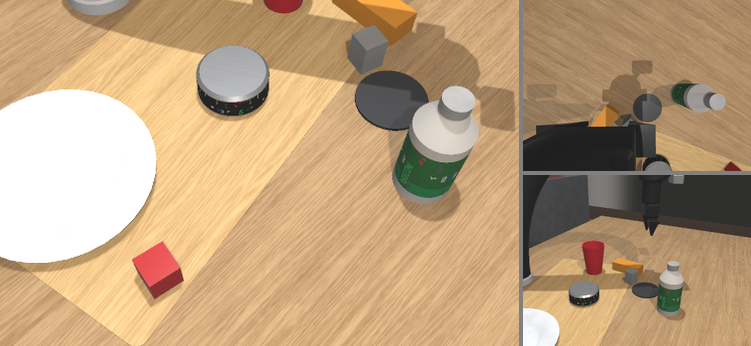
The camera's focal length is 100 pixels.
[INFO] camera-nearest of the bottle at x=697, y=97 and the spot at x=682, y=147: The bottle at x=697, y=97
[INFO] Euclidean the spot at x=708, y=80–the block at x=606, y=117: 328 millimeters
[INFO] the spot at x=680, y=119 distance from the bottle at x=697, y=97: 145 millimeters
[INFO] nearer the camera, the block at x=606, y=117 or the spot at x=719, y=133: The block at x=606, y=117
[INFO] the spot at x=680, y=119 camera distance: 326 millimeters
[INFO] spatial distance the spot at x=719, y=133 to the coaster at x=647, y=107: 249 millimeters
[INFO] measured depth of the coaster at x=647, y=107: 316 millimeters
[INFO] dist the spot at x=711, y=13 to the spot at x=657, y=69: 242 millimeters
